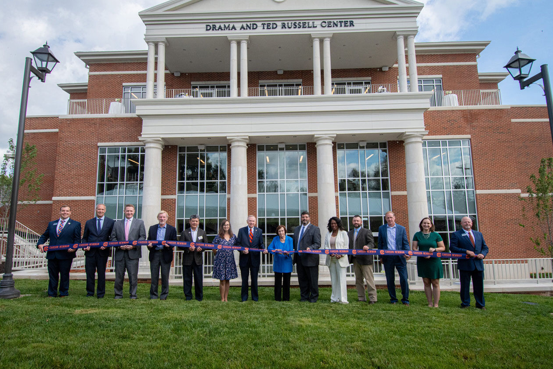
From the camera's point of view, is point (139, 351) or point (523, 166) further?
point (523, 166)

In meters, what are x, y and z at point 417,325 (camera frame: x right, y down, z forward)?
(2.30, 2.30, 5.61)

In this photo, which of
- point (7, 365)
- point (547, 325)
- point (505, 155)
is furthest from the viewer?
point (505, 155)

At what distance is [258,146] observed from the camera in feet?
57.4

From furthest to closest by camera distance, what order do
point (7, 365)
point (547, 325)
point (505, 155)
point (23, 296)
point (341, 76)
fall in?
point (341, 76) > point (505, 155) > point (23, 296) > point (547, 325) > point (7, 365)

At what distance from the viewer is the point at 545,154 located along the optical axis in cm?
1820

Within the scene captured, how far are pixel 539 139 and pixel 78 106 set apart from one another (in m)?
24.3

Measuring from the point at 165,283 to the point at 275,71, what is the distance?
14.9m

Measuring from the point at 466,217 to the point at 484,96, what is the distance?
14698 millimetres

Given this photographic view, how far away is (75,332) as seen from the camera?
4965 millimetres

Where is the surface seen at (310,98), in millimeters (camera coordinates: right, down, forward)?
(1489, -3779, 15233)

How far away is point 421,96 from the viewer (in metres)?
15.1

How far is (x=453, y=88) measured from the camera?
20.3 m

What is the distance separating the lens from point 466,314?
21.4ft

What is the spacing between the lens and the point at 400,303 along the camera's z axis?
25.2ft

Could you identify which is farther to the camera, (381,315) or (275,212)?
(275,212)

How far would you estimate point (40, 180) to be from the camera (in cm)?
1932

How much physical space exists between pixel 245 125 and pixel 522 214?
538 inches

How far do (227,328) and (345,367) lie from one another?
2102 millimetres

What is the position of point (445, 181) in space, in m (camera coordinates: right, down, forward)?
(8.30, -0.14, 17.00)

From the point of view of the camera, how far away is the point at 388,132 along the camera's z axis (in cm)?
1525

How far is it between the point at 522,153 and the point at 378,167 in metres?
7.99

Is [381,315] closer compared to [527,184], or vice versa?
[381,315]
